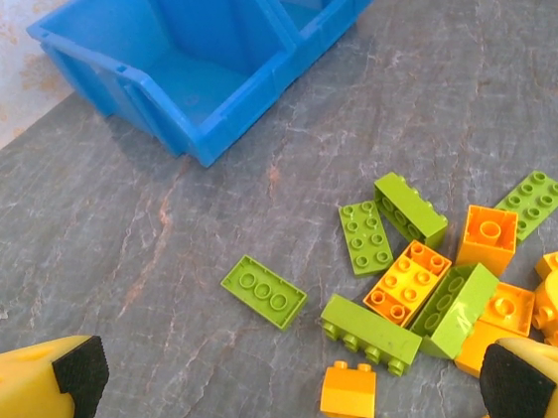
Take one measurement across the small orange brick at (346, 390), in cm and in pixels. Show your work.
Real size ~ 3.2 cm
Endpoints: (322, 388), (375, 394)
Size in pixels = sqrt((375 - 322)**2 + (394 - 388)**2) = 53 px
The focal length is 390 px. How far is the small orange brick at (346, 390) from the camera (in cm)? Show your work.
Distance = focal length * real size / size in pixels = 390 * 3.2 / 53 = 23.5 cm
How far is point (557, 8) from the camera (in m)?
0.44
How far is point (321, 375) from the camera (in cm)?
27.0
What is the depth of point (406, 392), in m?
0.26
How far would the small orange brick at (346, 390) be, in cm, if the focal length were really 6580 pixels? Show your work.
Distance = focal length * real size / size in pixels = 6580 * 3.2 / 53 = 397.3 cm
